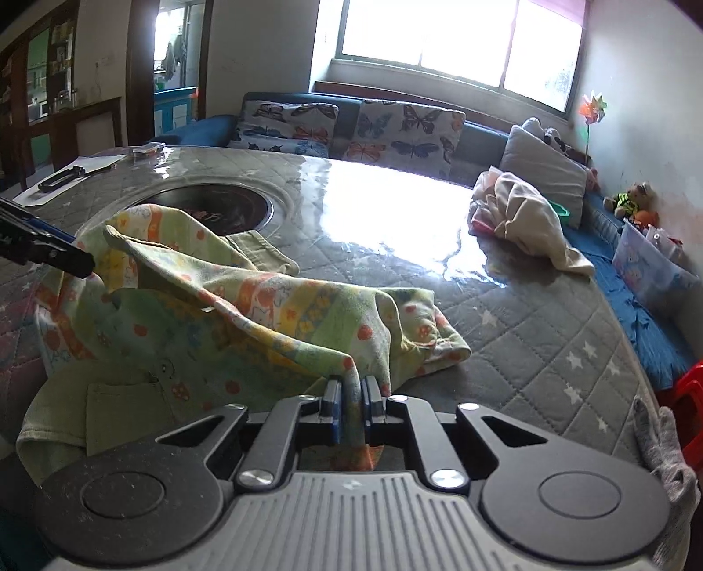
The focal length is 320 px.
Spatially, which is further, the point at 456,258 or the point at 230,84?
the point at 230,84

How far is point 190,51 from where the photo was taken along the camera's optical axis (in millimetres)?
2952

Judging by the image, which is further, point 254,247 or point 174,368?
point 254,247

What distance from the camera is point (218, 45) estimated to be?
1622mm

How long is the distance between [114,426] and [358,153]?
1.855 m

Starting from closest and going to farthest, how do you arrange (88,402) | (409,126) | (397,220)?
1. (88,402)
2. (397,220)
3. (409,126)

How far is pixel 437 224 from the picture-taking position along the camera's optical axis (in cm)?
45.6

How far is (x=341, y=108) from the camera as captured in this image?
1.727 m

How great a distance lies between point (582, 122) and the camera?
1.850 metres

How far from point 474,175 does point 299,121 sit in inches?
43.24

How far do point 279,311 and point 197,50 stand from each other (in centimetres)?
477.4

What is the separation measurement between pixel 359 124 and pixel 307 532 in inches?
78.73

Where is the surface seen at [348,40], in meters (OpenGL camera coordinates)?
(-0.021, 2.233, -2.120)

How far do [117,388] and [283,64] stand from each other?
2257 mm

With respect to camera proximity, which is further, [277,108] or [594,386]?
[277,108]

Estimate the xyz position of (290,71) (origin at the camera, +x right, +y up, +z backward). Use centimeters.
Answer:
(-39.9, 152.4, -174.1)

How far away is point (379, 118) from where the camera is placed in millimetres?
1677

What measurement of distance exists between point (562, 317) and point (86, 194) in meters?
0.772

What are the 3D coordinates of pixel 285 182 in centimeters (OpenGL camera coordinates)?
(-10.9, 20.0, -51.2)

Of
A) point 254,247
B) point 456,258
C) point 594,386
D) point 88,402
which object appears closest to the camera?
point 88,402

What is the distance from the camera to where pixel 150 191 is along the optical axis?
448 mm

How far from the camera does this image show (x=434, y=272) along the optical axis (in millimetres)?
350

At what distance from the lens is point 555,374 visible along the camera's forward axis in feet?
0.821
